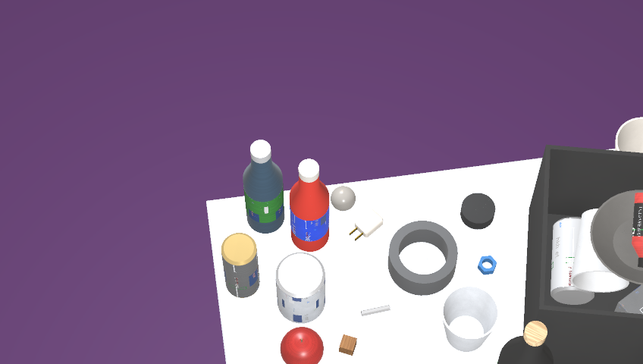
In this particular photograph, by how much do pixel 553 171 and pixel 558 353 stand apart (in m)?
0.272

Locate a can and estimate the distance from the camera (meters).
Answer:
(300, 287), 2.377 meters

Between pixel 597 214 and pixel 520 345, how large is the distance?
290 mm

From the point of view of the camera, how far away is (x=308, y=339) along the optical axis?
2.395 m

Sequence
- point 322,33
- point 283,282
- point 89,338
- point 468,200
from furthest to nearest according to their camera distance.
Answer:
point 322,33
point 89,338
point 468,200
point 283,282

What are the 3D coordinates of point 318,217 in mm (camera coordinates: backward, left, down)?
(-2415, 5, 53)

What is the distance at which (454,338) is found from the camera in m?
2.393

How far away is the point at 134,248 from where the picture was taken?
346.8cm

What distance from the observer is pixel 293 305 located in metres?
2.406

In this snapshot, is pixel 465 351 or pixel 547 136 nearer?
pixel 465 351

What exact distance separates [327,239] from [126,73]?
1.273m

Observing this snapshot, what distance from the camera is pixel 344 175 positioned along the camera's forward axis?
354.5 centimetres

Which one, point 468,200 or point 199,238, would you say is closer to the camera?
point 468,200

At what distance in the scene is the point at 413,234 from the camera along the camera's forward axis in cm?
249.9

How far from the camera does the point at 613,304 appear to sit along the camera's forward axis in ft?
8.134

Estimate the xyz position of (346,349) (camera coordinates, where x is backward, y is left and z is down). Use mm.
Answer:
(-2432, -37, 253)

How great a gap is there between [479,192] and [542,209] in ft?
0.837

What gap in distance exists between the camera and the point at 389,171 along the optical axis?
3550mm
